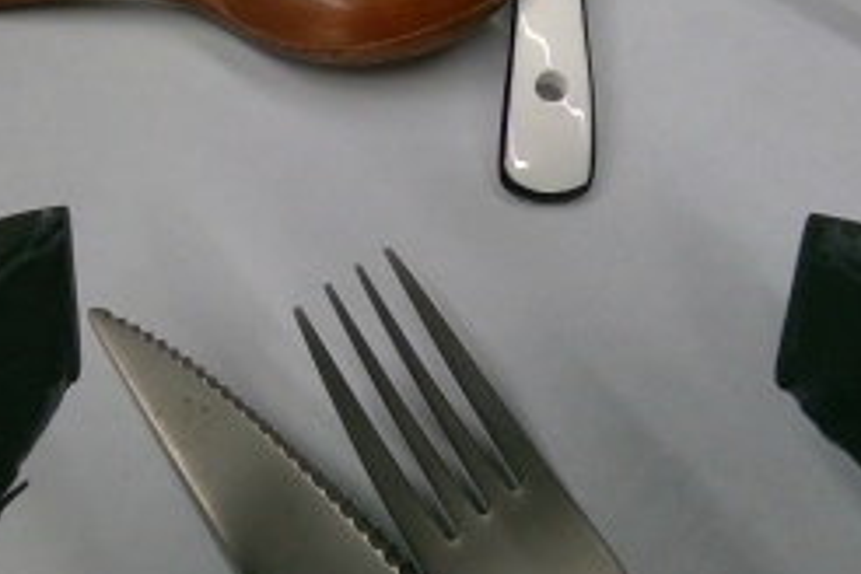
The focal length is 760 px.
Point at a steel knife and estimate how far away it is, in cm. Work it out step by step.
Location: (239, 477)
Endpoints: (203, 517), (283, 437)
Apparent size = sqrt((283 - 203)^2 + (517 - 437)^2) = 113 px
Actual size ≈ 1.6 cm
Distance = focal length * actual size / apparent size = 760 * 1.6 / 113 = 10.8 cm
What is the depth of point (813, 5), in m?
0.16
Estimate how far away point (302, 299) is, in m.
0.13
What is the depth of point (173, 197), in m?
0.15
